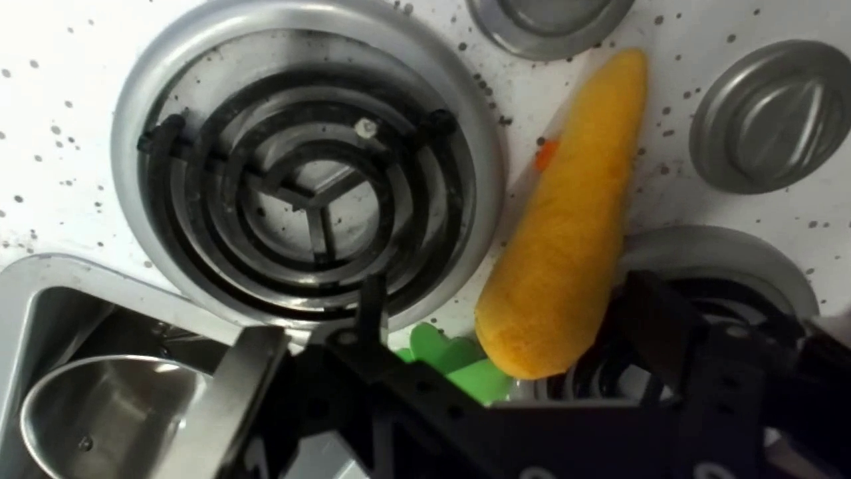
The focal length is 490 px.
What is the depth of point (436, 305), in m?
0.20
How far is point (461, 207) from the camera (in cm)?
17.1
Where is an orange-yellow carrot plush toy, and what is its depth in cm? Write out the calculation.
Location: (565, 226)
Opposite edges: (512, 377), (646, 57)
Size in the image = sqrt((646 - 512)^2 + (377 - 57)^2) = 347 px
True size: about 11.3 cm
Depth = focal length * true size / size in the image = 490 * 11.3 / 347 = 16.0 cm
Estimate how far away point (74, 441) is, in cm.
27.3
